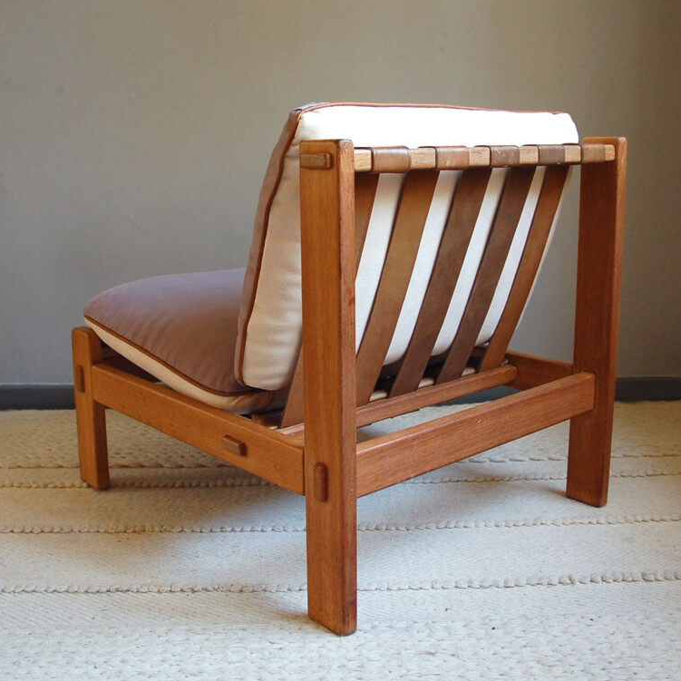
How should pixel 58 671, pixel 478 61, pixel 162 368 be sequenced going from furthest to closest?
1. pixel 478 61
2. pixel 162 368
3. pixel 58 671

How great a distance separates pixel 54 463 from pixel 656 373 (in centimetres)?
149

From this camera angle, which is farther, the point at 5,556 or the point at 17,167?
the point at 17,167

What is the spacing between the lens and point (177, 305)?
1.41 m

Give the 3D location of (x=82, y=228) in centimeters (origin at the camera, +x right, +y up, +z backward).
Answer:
(-62, 27, -206)

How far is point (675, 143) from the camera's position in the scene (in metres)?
2.06

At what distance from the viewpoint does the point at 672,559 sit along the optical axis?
134cm

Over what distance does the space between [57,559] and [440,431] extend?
2.12 feet

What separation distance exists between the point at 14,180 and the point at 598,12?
1.44 meters

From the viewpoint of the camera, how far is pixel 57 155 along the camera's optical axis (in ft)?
6.64

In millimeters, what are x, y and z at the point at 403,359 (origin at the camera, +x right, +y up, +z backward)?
(99, -30, -1340)

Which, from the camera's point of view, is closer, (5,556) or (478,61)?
(5,556)

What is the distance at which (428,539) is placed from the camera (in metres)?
1.42

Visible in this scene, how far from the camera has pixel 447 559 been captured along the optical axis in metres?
1.35

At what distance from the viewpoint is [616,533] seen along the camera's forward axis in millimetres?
1433

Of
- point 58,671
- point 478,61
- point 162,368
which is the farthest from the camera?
point 478,61

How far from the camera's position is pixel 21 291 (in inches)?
82.4

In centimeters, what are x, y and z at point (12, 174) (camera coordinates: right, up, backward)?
(-78, 40, -204)

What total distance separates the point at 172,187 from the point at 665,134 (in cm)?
119

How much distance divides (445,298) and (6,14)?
133cm

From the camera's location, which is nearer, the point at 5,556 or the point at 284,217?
the point at 284,217

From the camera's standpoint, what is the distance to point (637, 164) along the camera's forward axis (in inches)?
81.4

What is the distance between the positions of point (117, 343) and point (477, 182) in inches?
25.9
